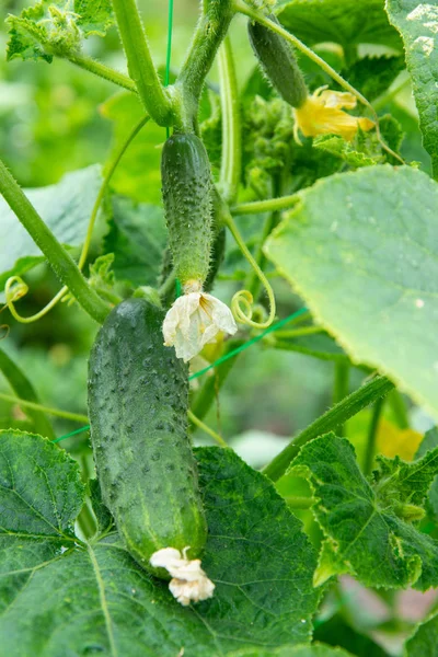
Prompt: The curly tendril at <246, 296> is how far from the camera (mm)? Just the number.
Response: 549

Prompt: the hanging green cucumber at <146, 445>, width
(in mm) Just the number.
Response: 33

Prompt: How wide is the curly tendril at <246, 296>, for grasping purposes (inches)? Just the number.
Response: 0.6

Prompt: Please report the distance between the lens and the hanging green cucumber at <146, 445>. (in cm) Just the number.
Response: 46.7

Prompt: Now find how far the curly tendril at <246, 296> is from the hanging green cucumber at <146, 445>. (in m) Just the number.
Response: 0.105

